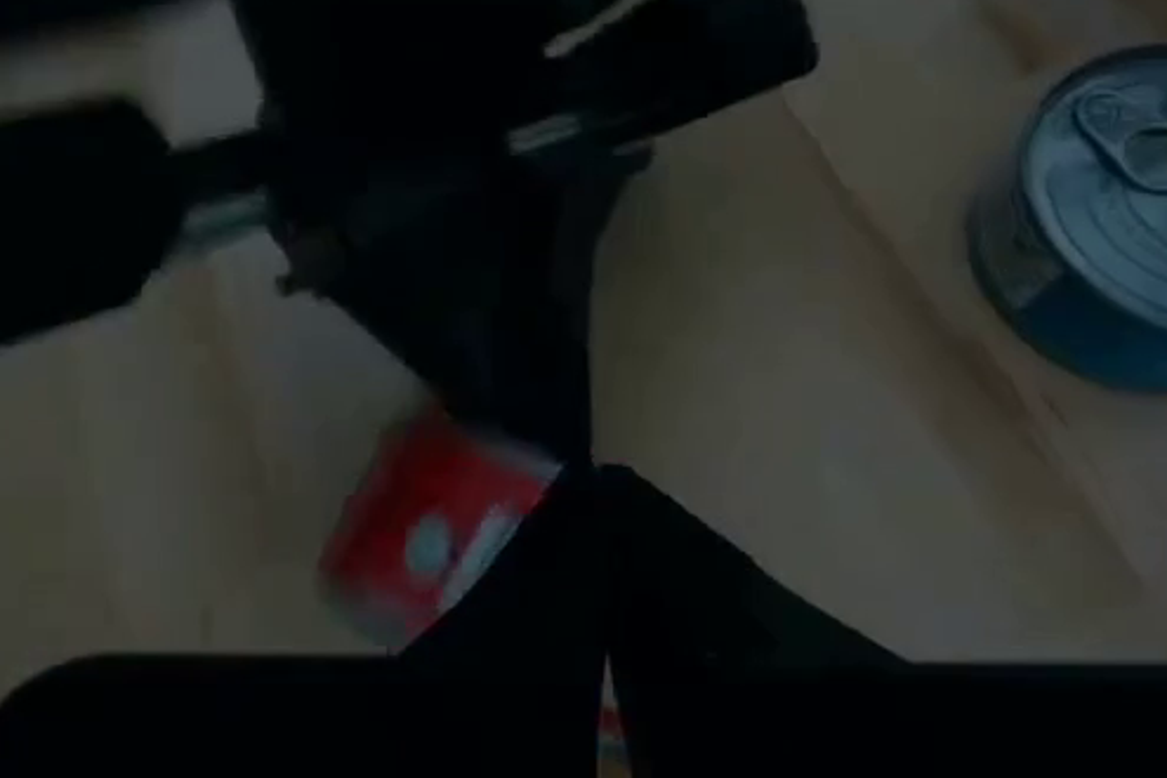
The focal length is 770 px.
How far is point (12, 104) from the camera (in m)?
0.27
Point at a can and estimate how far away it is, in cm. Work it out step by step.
Position in the image: (1123, 213)
Edge pixels: (1119, 53), (1119, 387)
Apparent size = 387 - 53 = 334 px
Real size ~ 8.8 cm
Depth = focal length * real size / apparent size = 770 * 8.8 / 334 = 20.3 cm
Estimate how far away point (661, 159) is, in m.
0.24
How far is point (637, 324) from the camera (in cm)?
21.7
